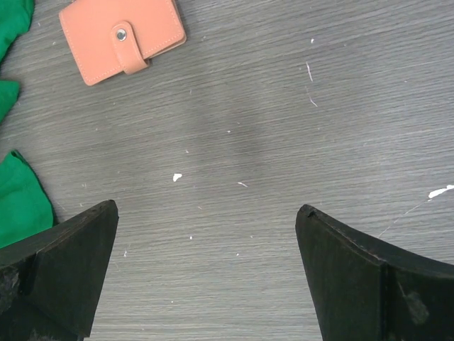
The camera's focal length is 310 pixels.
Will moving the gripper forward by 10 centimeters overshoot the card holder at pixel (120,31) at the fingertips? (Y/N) N
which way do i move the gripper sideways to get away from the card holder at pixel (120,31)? right
